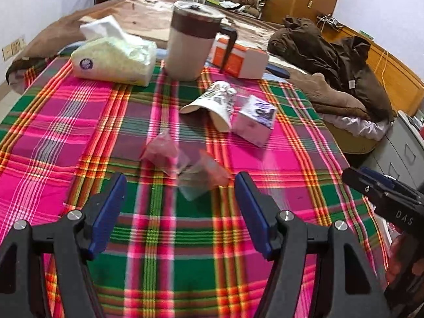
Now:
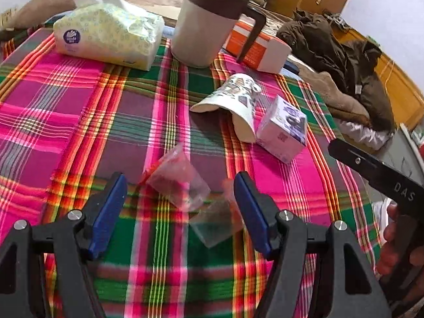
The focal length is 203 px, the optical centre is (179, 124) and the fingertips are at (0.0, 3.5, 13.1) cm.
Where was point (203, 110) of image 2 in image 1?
[188, 111]
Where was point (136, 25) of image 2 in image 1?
[134, 52]
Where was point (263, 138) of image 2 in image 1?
[237, 128]
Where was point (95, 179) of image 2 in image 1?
[110, 158]
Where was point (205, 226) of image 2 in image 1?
[189, 187]
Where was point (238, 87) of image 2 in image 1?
[215, 91]
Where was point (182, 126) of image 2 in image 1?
[173, 123]
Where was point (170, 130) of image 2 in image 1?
[164, 126]
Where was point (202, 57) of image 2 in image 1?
[189, 72]
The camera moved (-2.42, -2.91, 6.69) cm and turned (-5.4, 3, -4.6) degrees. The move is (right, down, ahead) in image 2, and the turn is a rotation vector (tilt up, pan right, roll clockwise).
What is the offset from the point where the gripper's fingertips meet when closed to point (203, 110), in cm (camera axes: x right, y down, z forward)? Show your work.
Match in image 1: (188, 111)
Lens distortion: small
Corrected for the turn = (188, 111) rotated by (5.4, -3, 4.6) degrees = (179, 92)
Parallax in x = 179 - 203 = -24 px
Pixels from centre = 179 - 179 = 0 px
Depth = (focal length × move right - pixels from centre × move ahead) / parallax = (203 × (-2.42) - 0 × 6.69) / (-24) = (-491.26 - 0) / (-24) = -491.26 / (-24) = 20.5 cm
Right of the camera = (x - centre x) × depth / focal length = (203 - 179) × 20.5 / 203 = 2.4 cm
Down from the camera = (y - centre y) × depth / focal length = (110 - 124) × 20.5 / 203 = -1.4 cm
From the fingertips = (right, down, depth) - fingertips = (2.4, -1.4, 20.5) - (0.0, 3.5, 13.1) = (2.4, -4.9, 7.4) cm
Between the fingers? no
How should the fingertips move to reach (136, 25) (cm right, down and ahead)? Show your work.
Match in image 1: (134, 52)
Lens distortion: too large to triangulate
Depth ≈ 21.2 cm
Right of the camera ≈ -5.1 cm
Down from the camera ≈ -11.5 cm
From the fingertips = (right, down, depth) - fingertips = (-5.1, -11.5, 21.2) - (0.0, 3.5, 13.1) = (-5.1, -15.0, 8.1) cm
Between the fingers? no
